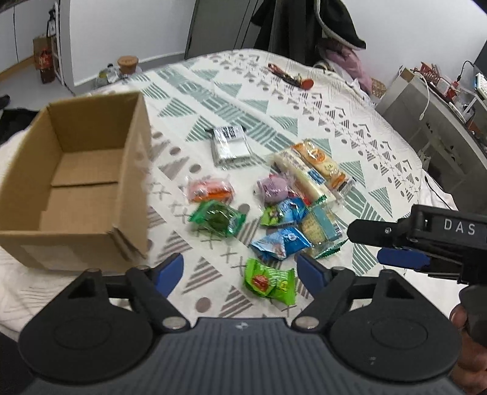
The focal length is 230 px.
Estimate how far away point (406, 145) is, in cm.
56.2
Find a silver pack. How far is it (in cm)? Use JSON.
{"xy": [230, 144], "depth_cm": 33.6}
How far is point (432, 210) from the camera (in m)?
0.090
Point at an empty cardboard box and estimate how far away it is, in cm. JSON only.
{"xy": [76, 182], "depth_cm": 24.7}
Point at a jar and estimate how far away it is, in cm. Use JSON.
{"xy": [127, 62], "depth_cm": 101.1}
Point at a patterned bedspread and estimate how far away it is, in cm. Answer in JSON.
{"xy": [304, 103], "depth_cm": 51.7}
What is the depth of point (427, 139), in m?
0.679
